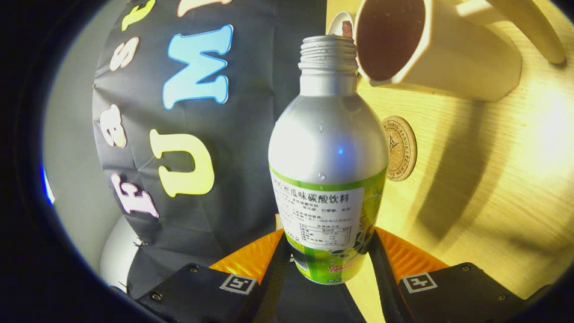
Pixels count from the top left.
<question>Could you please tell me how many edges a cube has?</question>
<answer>A cube has twelve edges.</answer>
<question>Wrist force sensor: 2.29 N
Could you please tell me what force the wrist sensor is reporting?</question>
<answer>The wrist force sensor is reporting 2.29 N.</answer>
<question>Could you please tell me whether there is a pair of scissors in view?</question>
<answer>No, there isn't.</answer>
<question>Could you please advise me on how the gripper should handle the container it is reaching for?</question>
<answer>Hold it upright with a gentle but steady grip, as it looks open and could spill or dent.</answer>
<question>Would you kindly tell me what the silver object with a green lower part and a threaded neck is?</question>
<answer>It is a metallic drink bottle with a white printed label.</answer>
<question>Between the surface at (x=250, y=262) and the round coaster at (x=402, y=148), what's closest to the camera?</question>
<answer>The surface at (x=250, y=262)</answer>
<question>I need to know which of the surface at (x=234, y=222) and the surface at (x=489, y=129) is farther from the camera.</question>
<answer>The surface at (x=234, y=222)</answer>
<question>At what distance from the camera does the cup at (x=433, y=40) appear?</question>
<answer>~4.4 cm</answer>
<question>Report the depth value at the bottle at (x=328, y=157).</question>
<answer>~7.4 cm</answer>
